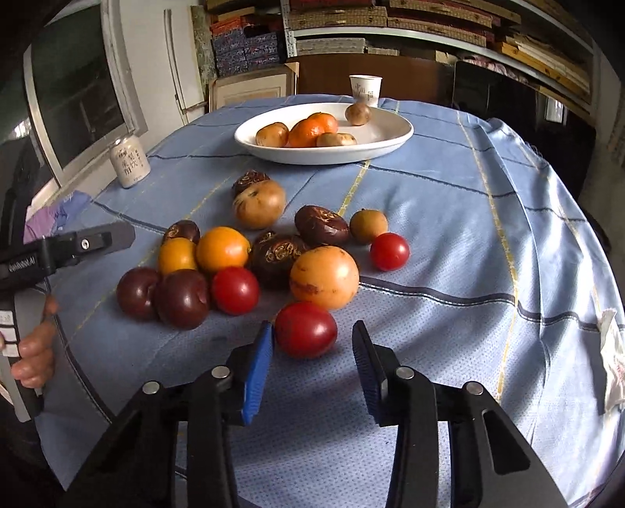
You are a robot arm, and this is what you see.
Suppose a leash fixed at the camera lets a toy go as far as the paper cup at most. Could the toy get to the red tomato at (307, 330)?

Yes

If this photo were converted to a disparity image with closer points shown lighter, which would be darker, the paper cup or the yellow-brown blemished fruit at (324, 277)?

The paper cup

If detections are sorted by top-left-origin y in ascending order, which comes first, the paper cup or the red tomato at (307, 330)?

The paper cup

